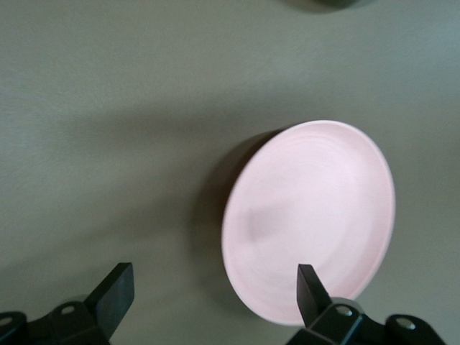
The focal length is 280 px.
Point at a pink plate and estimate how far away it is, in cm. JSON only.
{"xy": [309, 219], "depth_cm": 29.3}
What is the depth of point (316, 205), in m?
0.293
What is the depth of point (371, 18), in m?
0.285
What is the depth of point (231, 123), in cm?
24.8
